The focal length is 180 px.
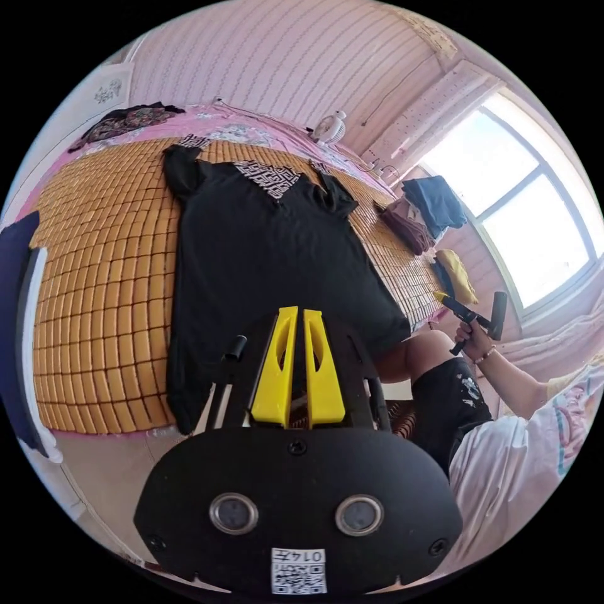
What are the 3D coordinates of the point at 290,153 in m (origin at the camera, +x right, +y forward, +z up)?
(-0.058, 0.575, 0.648)

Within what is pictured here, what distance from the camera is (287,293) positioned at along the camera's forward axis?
0.281 meters

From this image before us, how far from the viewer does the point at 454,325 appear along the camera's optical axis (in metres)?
1.262

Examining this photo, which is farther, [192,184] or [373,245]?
[373,245]

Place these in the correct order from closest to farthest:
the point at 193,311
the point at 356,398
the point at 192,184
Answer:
1. the point at 356,398
2. the point at 193,311
3. the point at 192,184

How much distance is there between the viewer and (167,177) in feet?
0.803

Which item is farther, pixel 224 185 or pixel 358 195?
pixel 358 195

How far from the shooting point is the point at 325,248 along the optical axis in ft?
1.230

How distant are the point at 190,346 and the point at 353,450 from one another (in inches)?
7.96

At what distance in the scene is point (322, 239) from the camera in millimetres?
384

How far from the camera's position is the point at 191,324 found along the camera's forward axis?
0.191m

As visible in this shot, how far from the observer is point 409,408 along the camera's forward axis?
0.330m

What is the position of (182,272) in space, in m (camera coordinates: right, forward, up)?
(-0.168, 0.207, 0.050)

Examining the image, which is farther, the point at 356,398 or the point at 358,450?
the point at 356,398

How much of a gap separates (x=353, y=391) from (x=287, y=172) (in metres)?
0.604

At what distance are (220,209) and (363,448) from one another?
38.0cm

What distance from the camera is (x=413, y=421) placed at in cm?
28.9

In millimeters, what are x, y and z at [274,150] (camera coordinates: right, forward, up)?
(-118, 534, 632)

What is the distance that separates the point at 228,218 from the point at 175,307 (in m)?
0.192

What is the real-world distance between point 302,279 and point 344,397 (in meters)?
0.257

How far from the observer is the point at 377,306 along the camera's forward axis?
36.8 centimetres

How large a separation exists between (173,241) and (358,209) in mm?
608

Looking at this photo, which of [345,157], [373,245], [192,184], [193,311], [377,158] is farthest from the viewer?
[377,158]
